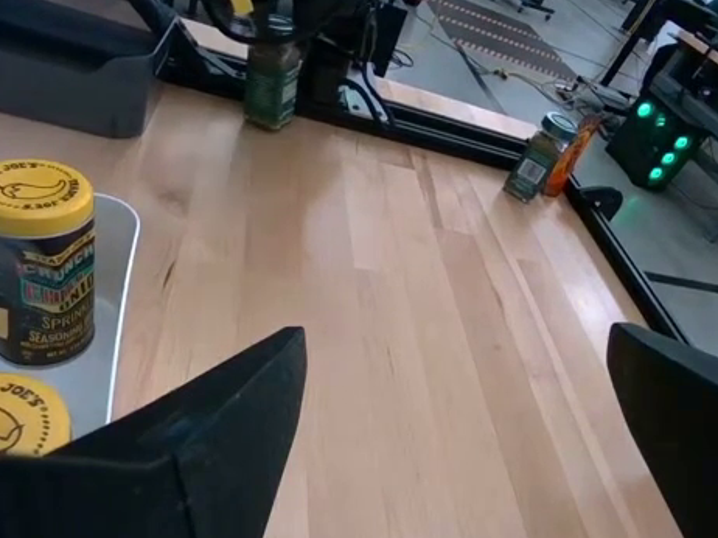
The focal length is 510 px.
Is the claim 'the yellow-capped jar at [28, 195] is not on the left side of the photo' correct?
no
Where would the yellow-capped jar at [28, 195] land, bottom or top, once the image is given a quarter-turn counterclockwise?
bottom
